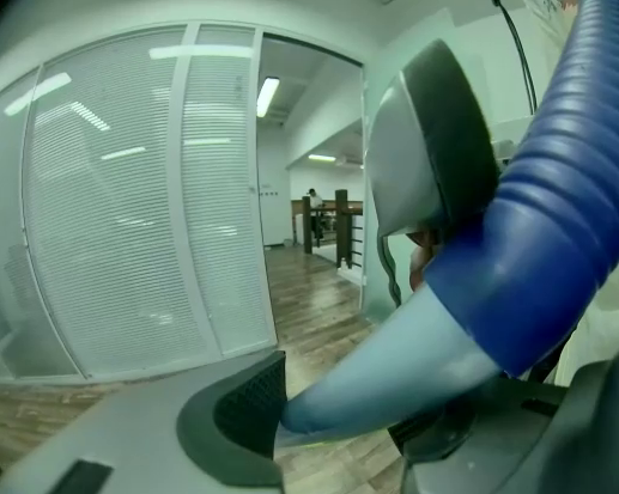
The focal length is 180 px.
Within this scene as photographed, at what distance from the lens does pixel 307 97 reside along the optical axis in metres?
3.181

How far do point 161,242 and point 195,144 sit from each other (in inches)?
24.66

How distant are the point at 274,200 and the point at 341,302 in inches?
141.89

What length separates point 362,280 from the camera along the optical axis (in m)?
1.727

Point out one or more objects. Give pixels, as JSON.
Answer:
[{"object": "pale shaft", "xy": [382, 366]}]

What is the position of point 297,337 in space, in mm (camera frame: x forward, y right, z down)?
(1480, -117, 803)

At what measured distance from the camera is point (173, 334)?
1055 mm

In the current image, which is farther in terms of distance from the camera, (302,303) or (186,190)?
(302,303)

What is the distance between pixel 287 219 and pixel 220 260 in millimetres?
4001

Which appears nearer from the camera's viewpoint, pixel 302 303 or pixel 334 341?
pixel 334 341

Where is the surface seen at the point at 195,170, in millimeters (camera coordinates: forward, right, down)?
(989, -690, -472)

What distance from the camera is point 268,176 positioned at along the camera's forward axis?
4.607m

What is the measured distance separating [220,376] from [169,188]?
4.301 feet

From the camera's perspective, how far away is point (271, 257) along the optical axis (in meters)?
4.179

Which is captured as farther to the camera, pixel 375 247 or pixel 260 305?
pixel 375 247

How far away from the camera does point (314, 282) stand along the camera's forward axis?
2639 millimetres

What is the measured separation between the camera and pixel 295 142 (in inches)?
156.17

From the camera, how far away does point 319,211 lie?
419.7 centimetres
